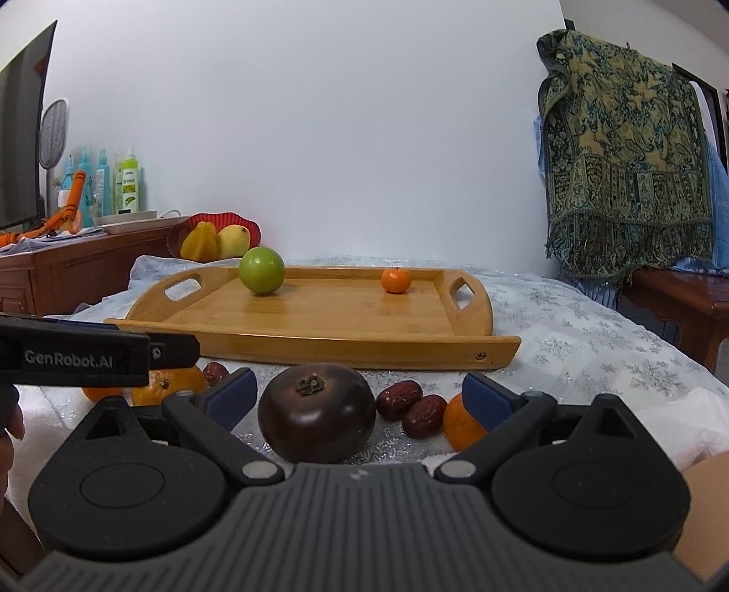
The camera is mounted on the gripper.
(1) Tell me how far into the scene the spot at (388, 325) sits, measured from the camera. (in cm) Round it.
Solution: Roughly 33 centimeters.
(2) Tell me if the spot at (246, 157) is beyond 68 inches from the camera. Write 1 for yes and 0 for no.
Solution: 0
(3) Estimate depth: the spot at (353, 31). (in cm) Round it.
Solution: Roughly 69 centimeters.
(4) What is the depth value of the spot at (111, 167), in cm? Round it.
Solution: Roughly 68 centimeters.
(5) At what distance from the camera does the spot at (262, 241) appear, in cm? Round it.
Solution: Roughly 85 centimeters.
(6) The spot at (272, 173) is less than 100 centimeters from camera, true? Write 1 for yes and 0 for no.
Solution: 1
